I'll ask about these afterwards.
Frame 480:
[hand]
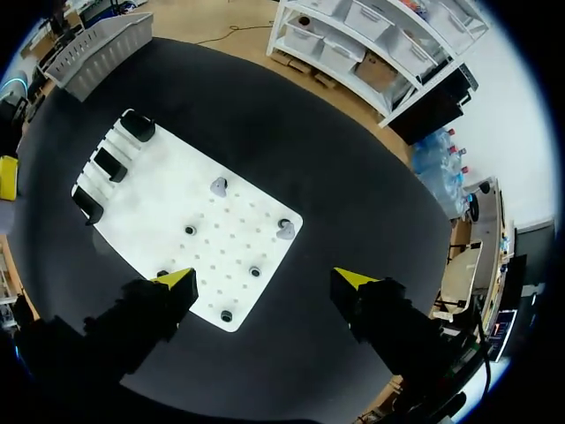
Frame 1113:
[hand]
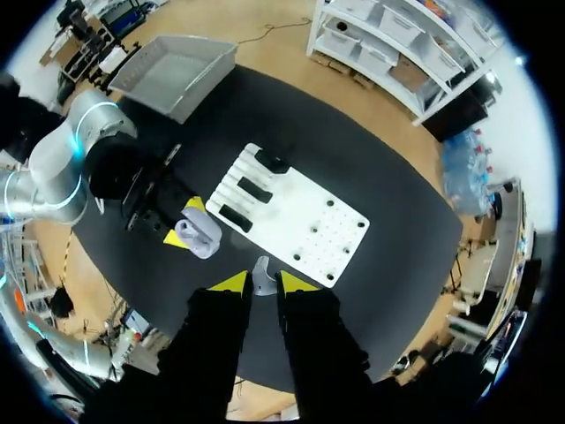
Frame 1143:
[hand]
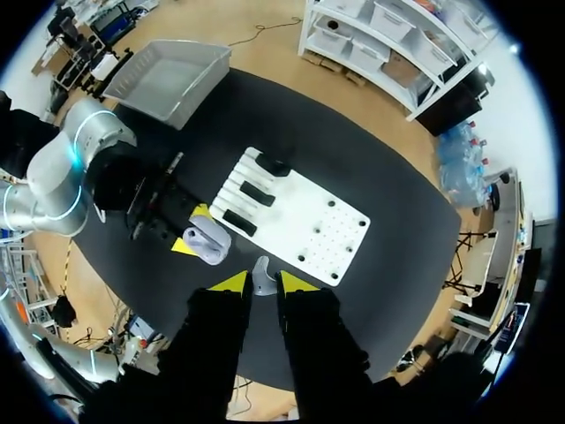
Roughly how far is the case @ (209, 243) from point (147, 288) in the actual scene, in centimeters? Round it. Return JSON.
{"value_cm": 31}
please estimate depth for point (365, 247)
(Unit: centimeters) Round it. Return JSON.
{"value_cm": 35}
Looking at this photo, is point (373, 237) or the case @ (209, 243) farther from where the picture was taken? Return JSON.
{"value": "point (373, 237)"}
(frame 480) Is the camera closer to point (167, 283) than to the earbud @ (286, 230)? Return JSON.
{"value": true}
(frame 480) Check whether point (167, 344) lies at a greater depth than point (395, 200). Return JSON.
{"value": false}
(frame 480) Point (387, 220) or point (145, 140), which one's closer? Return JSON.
{"value": "point (145, 140)"}
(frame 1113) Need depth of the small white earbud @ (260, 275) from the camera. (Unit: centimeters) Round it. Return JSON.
{"value_cm": 10}
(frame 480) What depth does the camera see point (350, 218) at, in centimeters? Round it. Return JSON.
{"value_cm": 23}
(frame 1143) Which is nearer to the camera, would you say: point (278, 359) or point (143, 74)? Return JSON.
{"value": "point (278, 359)"}
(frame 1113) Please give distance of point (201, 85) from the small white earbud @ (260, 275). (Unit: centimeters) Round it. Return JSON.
{"value_cm": 40}
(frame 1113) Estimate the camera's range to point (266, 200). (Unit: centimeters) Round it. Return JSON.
{"value_cm": 31}
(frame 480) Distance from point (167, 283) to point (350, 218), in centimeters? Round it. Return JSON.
{"value_cm": 22}
